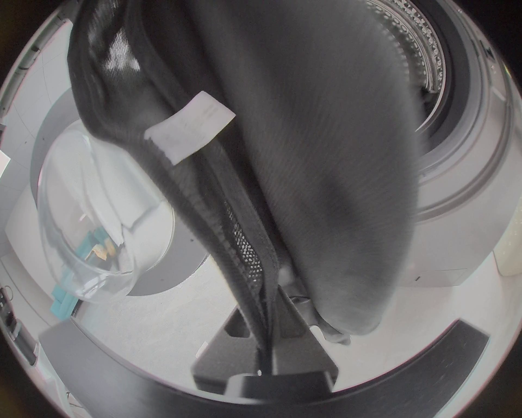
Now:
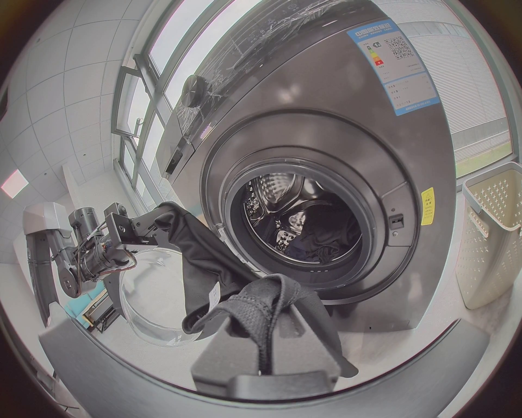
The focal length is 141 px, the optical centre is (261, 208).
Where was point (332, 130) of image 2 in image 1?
out of view
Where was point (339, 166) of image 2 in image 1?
out of view
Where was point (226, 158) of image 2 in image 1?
out of view
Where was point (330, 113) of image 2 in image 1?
out of view
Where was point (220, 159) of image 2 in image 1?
out of view
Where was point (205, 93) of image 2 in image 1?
out of view
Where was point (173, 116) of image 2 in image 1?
out of view
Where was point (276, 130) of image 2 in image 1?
out of view
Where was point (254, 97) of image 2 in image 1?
out of view
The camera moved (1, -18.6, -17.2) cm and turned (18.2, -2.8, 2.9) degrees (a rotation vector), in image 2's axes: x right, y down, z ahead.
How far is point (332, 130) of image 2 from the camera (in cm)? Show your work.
Match in image 1: out of view, so can't triangulate
Estimated depth ~ 14.5 cm
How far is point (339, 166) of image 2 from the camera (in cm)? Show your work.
Match in image 1: out of view, so can't triangulate
Estimated depth ~ 16.6 cm
